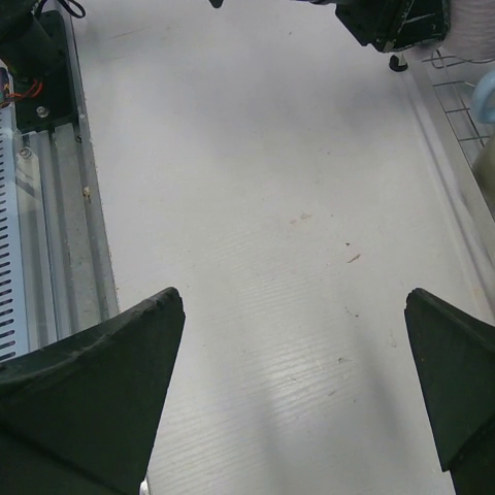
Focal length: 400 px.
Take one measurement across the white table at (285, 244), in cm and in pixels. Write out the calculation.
Physical size ~ 35.4 cm
Edges: (114, 272), (484, 212)
Apparent size = sqrt((484 - 114)**2 + (272 - 212)**2) = 375 px
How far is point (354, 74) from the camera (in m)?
0.48
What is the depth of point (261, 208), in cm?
42.0
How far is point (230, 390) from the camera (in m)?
0.35
